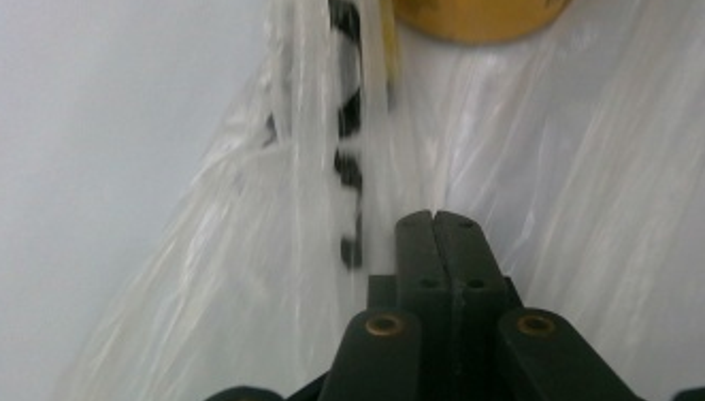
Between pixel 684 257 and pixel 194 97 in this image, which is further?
pixel 194 97

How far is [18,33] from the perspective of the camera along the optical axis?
15.6 centimetres

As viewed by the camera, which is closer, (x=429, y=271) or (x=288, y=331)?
(x=429, y=271)

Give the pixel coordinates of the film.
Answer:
(258, 231)

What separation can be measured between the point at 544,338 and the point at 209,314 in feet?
0.26

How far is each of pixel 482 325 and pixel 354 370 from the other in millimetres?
25

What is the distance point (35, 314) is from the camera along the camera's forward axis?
0.13 m

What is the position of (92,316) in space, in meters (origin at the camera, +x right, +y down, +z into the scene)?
(-0.061, 0.027, 0.112)

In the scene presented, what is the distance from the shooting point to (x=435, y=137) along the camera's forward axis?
0.393 ft

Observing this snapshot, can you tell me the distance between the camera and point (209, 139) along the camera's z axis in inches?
4.88

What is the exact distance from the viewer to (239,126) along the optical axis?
0.12 meters

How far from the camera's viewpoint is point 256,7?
0.14m

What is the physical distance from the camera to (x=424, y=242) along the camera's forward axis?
0.09 m

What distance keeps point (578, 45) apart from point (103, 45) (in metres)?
0.14

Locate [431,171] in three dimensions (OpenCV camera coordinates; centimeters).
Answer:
(2.0, -0.7, 11.7)

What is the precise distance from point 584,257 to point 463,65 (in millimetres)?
58

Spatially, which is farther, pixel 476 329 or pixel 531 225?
pixel 531 225

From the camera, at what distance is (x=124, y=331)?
4.30 inches
